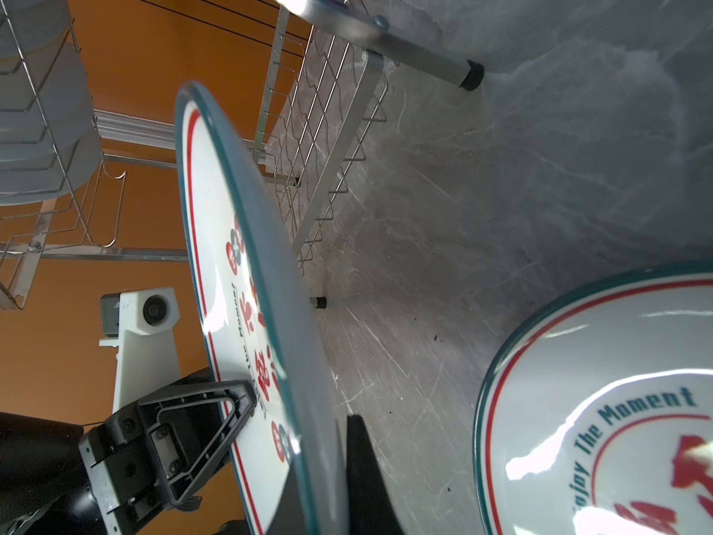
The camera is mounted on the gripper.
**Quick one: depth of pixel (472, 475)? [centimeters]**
21 centimeters

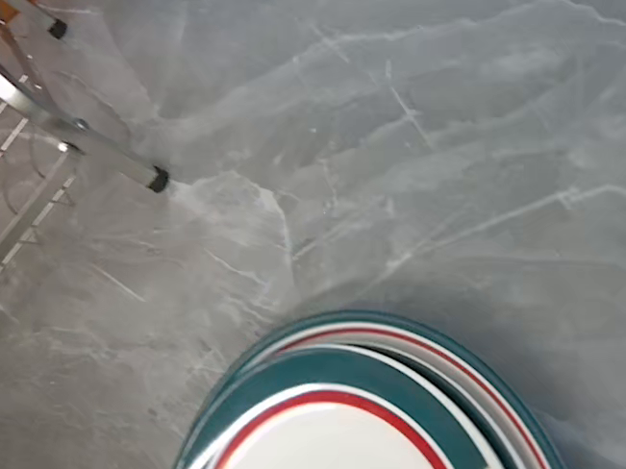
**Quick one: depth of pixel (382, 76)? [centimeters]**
39 centimeters

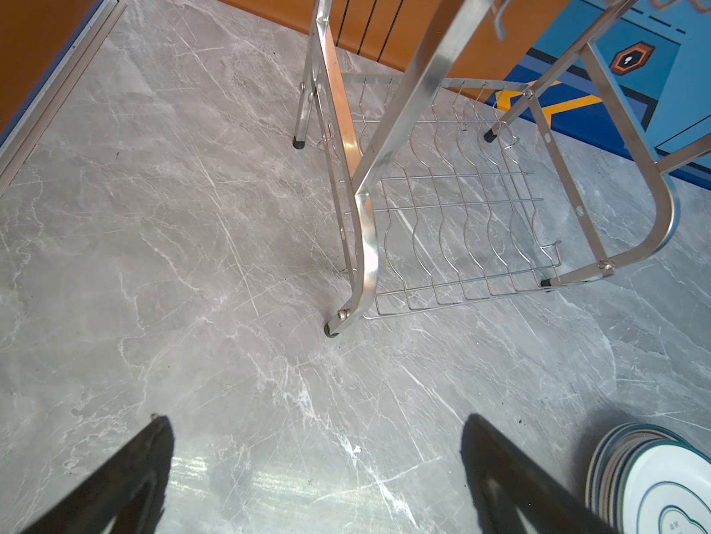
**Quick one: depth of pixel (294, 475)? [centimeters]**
27 centimeters

